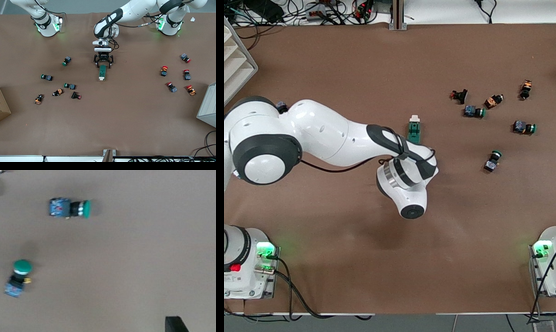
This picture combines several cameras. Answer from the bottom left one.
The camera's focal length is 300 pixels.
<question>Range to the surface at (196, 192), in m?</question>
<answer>It's about 0.604m away.</answer>
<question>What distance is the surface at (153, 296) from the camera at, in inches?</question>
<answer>Roughly 27.3in from the viewpoint.</answer>
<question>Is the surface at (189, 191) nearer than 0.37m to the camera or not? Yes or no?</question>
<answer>No.</answer>
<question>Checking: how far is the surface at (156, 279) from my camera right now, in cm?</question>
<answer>I'd say 67.7cm.</answer>
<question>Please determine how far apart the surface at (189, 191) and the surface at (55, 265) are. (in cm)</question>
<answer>~32.3cm</answer>
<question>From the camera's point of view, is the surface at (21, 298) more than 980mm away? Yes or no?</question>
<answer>No.</answer>
